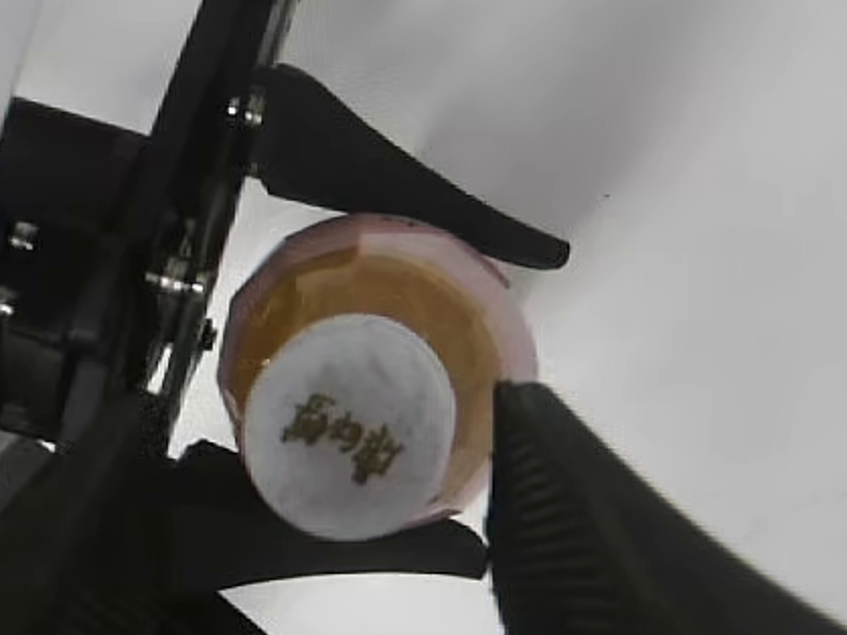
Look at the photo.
The along-axis distance from the fingertips to the cap at (x=353, y=425) works out to 15 mm.
The left-right offset of the cap at (x=353, y=425) with respect to the end effector is 4 mm to the right.
